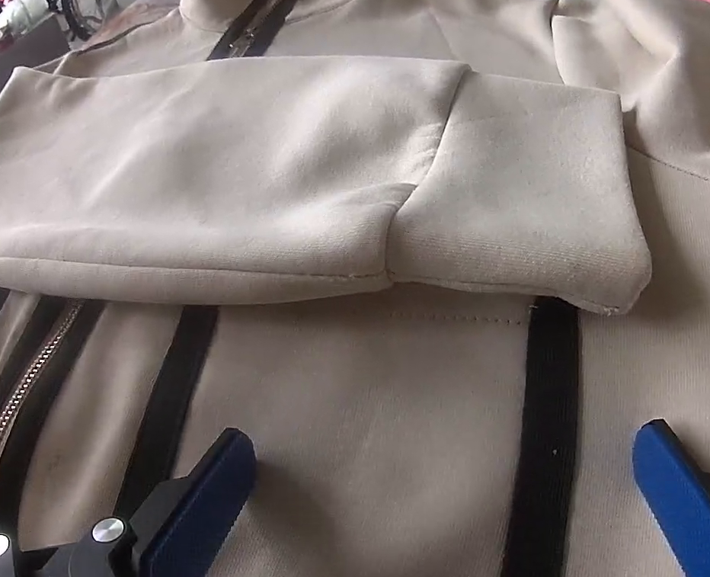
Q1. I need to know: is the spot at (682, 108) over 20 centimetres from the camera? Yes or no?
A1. No

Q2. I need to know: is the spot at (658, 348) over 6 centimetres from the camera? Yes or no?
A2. Yes

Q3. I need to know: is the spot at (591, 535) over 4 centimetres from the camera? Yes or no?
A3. Yes

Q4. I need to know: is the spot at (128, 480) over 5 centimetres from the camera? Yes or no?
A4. Yes

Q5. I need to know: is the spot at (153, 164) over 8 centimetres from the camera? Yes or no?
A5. Yes

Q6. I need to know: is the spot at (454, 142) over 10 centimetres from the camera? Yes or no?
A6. Yes

